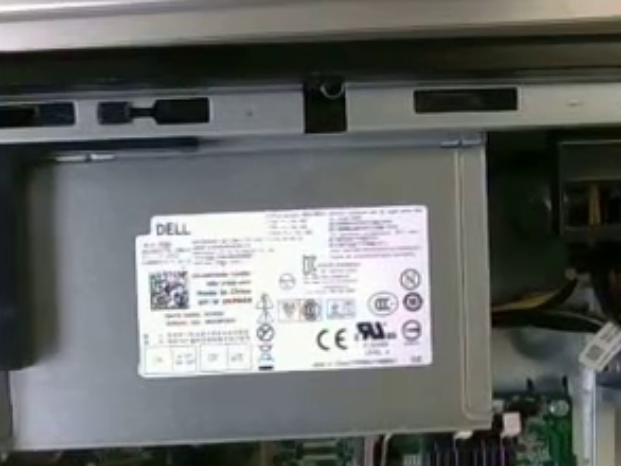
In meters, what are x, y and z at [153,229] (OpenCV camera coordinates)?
(-0.041, -0.001, 0.219)

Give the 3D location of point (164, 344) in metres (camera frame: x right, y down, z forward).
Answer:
(-0.038, 0.029, 0.217)

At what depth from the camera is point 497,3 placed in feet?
1.332

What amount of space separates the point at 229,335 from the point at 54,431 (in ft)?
0.174

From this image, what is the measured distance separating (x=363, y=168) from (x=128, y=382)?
0.084m

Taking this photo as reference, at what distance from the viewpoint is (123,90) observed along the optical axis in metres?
0.210

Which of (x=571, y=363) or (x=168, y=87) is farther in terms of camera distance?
(x=571, y=363)

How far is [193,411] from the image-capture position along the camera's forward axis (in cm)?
21.7

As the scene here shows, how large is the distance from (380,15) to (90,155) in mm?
213

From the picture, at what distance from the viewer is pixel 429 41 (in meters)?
0.227

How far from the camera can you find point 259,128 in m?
0.217

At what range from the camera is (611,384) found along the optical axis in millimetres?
390

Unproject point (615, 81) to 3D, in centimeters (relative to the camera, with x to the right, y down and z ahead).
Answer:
(7.6, -3.7, 23.4)

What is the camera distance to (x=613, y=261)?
13.73 inches

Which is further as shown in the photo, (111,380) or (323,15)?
(323,15)

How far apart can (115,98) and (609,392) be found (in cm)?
27.1

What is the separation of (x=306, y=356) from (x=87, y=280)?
61mm

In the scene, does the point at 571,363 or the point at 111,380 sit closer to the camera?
the point at 111,380

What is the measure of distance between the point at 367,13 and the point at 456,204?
18.5 centimetres

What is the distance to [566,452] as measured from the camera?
1.265 feet

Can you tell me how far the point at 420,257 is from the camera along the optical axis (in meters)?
0.231
